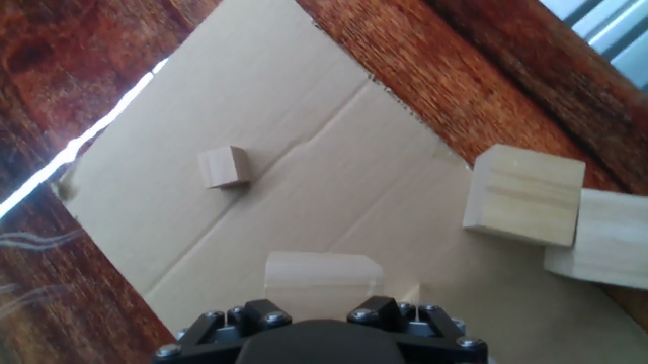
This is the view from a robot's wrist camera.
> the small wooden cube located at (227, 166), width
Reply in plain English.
I'd say 4.0 cm.
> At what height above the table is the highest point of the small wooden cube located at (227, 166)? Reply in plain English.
It reaches 3.7 cm.
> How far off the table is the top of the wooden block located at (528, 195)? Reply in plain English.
It reaches 6.7 cm.
